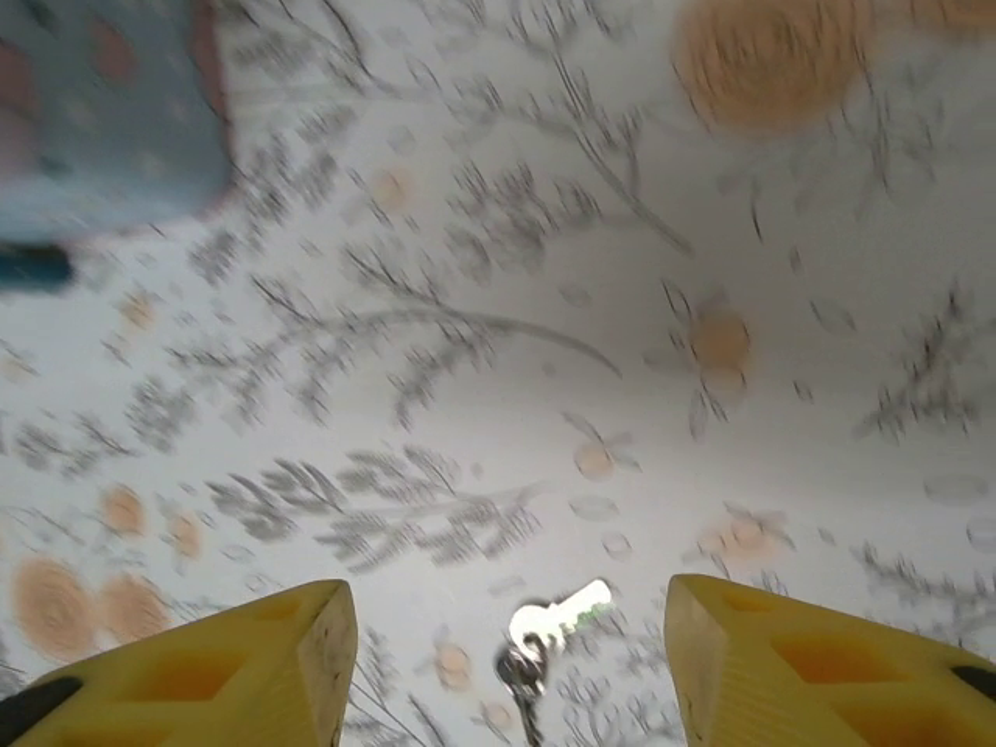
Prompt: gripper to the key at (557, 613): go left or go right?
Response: right

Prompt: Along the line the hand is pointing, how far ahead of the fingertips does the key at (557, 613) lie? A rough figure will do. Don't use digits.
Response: two inches

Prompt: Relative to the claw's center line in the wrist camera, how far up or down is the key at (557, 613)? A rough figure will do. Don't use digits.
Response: two inches down

